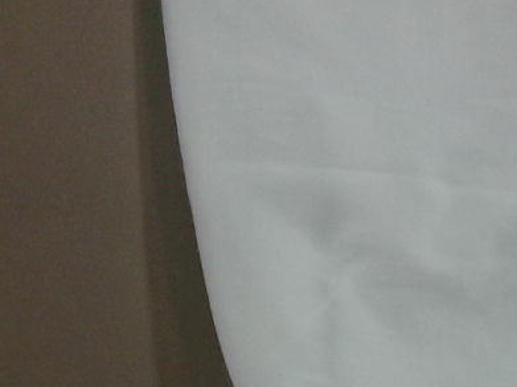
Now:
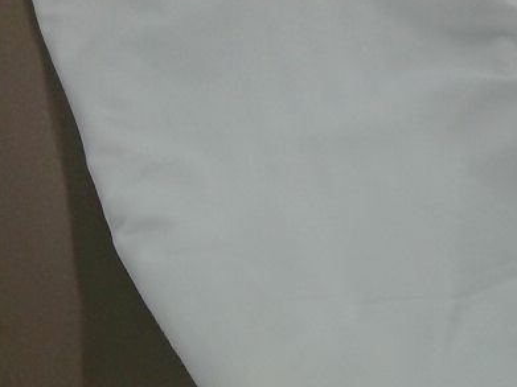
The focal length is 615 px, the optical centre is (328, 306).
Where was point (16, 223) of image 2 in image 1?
[66, 116]
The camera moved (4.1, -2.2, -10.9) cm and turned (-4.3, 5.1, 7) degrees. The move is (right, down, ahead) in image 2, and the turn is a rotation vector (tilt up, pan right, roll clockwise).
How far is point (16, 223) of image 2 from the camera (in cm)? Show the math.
Match in image 1: (66, 116)
Lens distortion: small
Corrected for the turn = (66, 116) rotated by (4.3, -5.1, -7) degrees = (-35, 94)
Shift in y = 94 - 223 = -129 px
Pixels from centre = 94 - 306 = -212 px
Depth = (focal length * move down - pixels from centre * move ahead) / shift = (615 * (-2.2) - (-212) * (-10.9)) / (-129) = (-1353 - 2310.8) / (-129) = -3663.8 / (-129) = 28.4 cm
